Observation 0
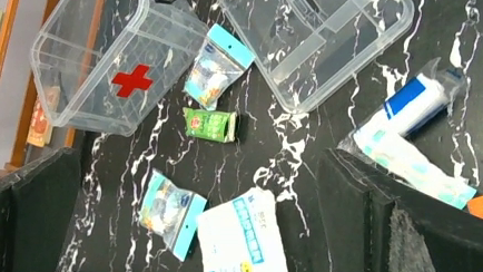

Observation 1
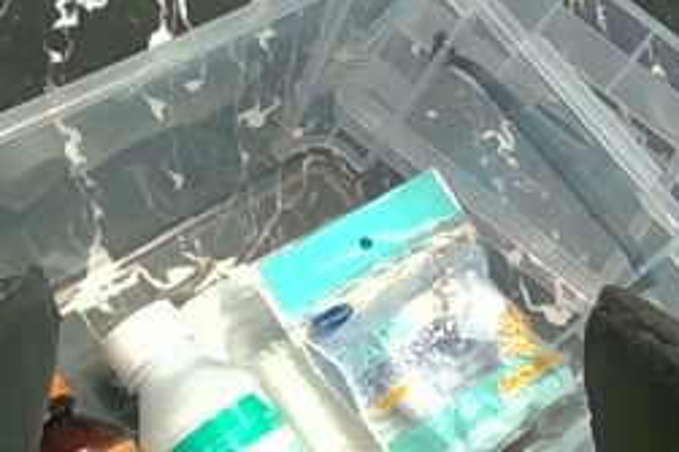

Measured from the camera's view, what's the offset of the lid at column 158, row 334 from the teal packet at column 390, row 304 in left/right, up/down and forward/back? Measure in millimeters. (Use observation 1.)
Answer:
Left by 77 mm; down by 7 mm; back by 23 mm
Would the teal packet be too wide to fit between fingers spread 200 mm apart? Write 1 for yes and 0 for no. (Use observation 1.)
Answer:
0
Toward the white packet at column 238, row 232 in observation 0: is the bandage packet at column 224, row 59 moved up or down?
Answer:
Down
